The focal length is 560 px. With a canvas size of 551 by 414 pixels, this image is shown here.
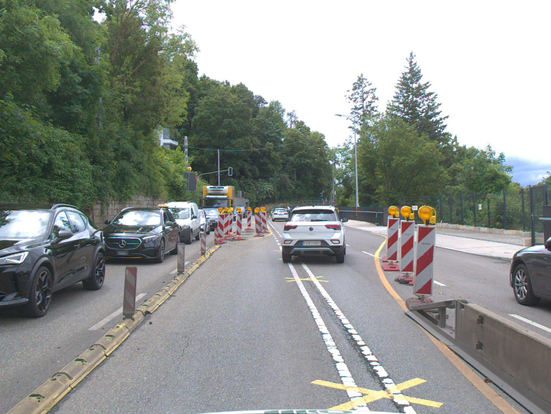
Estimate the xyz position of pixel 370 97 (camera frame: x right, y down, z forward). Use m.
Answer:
(11.45, -12.47, 66.71)

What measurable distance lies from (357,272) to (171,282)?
179 inches

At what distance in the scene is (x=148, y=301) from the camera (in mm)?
9223

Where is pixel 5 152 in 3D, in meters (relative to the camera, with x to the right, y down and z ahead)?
(-6.70, -1.28, 13.82)

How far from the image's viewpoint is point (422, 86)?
62.0 metres

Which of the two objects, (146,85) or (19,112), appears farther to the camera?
(146,85)

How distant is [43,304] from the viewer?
7.76m

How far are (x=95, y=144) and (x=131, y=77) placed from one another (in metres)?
6.92

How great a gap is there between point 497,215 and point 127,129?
20.6 metres

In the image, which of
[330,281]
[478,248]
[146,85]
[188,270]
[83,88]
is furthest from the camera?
[146,85]

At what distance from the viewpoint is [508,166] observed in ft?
129

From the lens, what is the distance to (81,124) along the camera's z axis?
71.4ft

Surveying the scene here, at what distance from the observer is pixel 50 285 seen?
7.92 metres

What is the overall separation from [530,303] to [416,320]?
2392 millimetres

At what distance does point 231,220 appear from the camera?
3067 centimetres

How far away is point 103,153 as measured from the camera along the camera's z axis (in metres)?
25.1

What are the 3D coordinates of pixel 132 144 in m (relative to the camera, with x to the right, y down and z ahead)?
(-7.44, -3.07, 28.92)

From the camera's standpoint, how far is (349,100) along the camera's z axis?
6931 cm

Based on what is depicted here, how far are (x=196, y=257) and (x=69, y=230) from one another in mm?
8835

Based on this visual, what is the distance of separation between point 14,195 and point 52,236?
7651 mm

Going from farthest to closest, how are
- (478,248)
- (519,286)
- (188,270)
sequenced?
1. (478,248)
2. (188,270)
3. (519,286)

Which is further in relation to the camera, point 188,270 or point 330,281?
point 188,270

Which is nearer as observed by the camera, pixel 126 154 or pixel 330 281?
pixel 330 281
